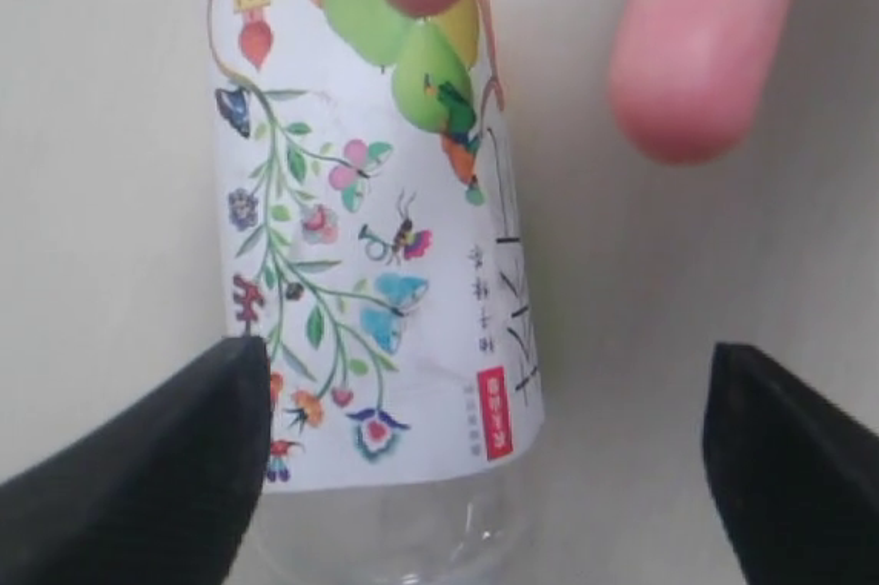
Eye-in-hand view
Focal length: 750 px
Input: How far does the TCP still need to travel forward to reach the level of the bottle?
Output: Moving straight along its axis, the tool tip reaches the level of the bottle after 30 millimeters.
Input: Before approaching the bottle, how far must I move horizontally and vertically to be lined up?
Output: Getting the TCP in line with the bottle takes 21 millimeters left and 9 millimeters up.
